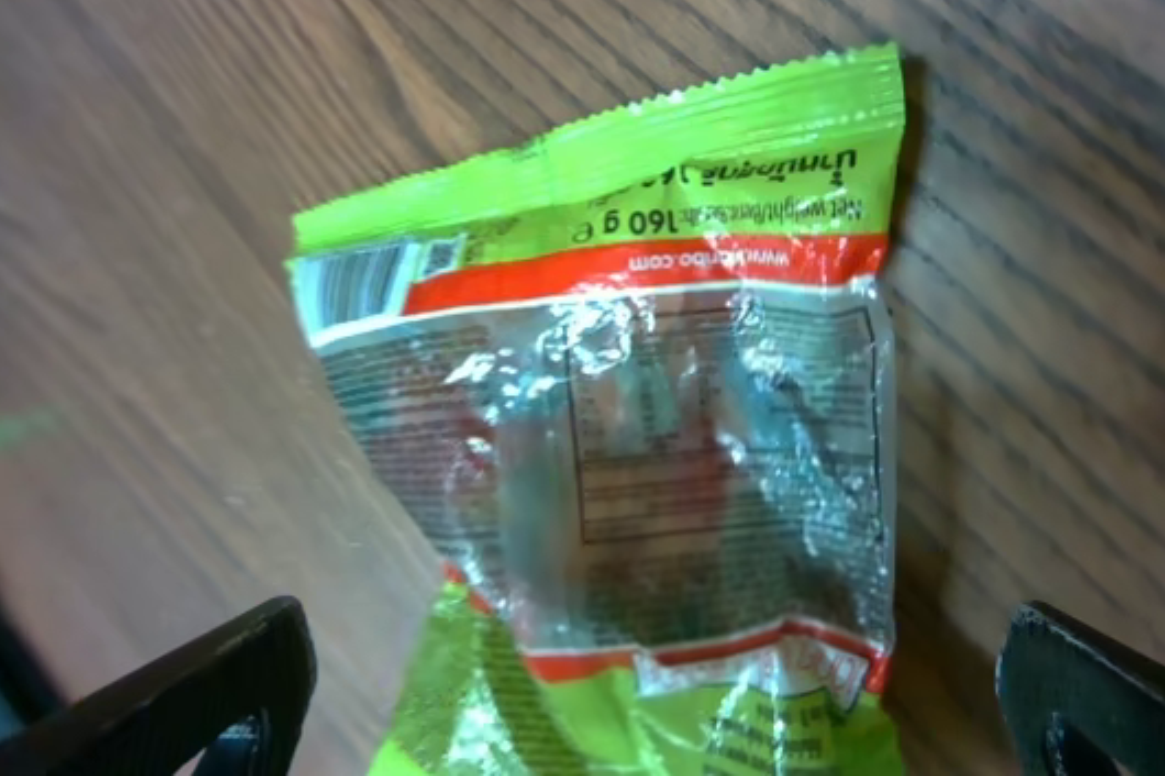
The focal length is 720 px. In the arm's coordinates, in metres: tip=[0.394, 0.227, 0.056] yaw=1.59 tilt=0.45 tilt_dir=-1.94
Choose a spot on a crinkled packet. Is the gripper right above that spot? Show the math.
Crinkled packet: at (594, 313)
Going straight down, the gripper lands at: (748, 512)
Gap right in the image ≈ -0.030 m
Gap up in the image ≈ 0.036 m
Image right, in the arm's axes = (cos(yaw), sin(yaw)) = (cos(1.59), sin(1.59)) = (-0.019, 1.000)
Image up, in the arm's axes = (-sin(yaw), cos(yaw)) = (-1.000, -0.019)
Move = gap right × image right + gap up × image up = -0.030 × (-0.019, 1.000) + 0.036 × (-1.000, -0.019) = (-0.035, -0.031) m
Goal = tip + move = (0.394, 0.227) + (-0.035, -0.031) = (0.359, 0.196) m
Length of the move = √((-0.035)² + (-0.031)²) = 0.047 m
Lined up (within 0.02 m)? 0.047 ≥ 0.02, so no
